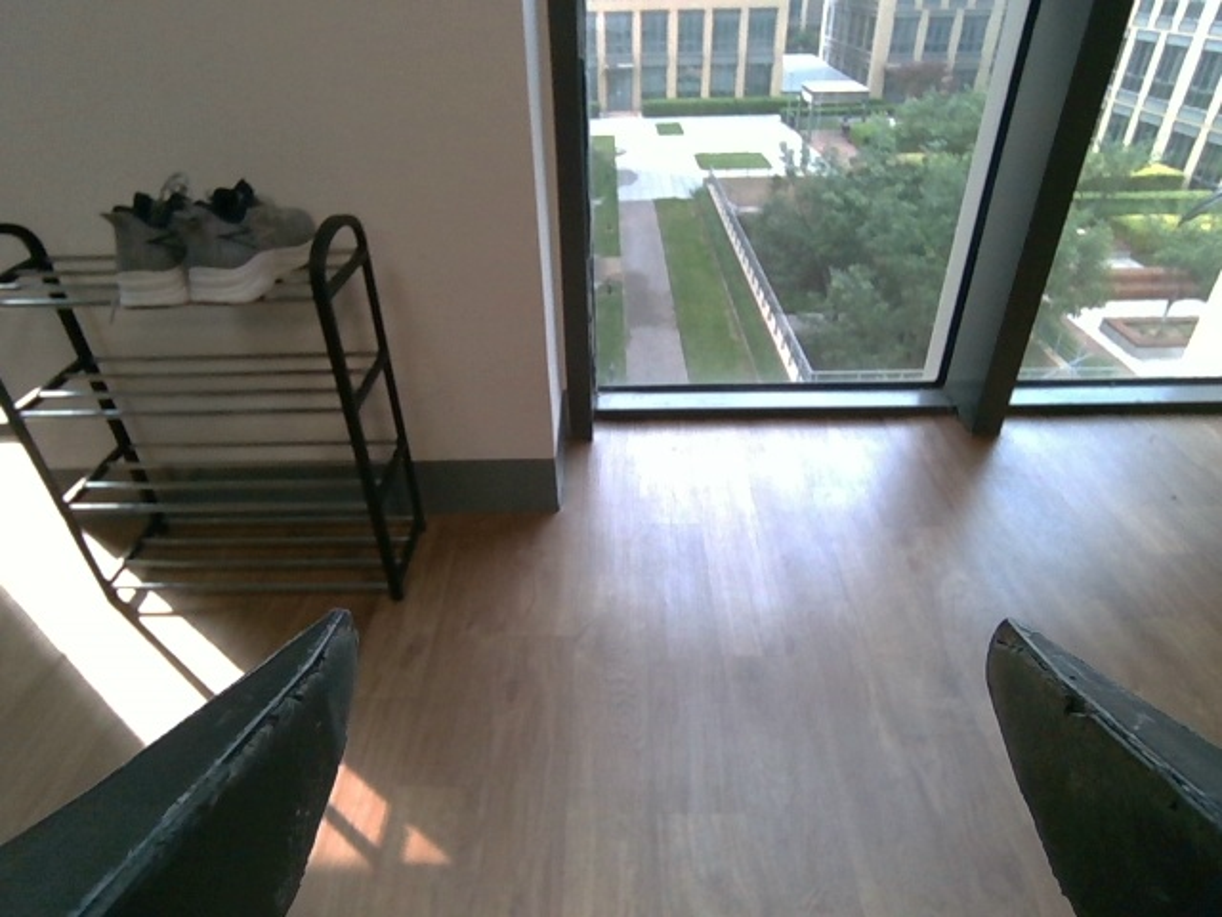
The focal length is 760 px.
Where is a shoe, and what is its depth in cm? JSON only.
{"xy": [243, 239], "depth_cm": 89.1}
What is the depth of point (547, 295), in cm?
116.6
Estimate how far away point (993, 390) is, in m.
1.496
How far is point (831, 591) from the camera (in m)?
1.192
